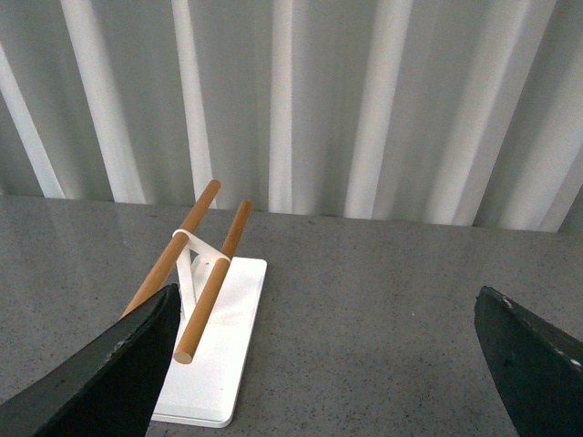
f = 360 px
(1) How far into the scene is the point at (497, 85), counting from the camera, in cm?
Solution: approx. 53.3 cm
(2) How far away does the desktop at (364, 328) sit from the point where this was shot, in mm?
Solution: approx. 455 mm
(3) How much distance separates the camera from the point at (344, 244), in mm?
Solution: approx. 614 mm
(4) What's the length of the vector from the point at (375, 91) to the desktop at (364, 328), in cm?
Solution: approx. 35.2 cm
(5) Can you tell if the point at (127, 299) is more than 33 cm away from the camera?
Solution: yes
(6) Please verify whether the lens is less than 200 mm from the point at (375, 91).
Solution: no
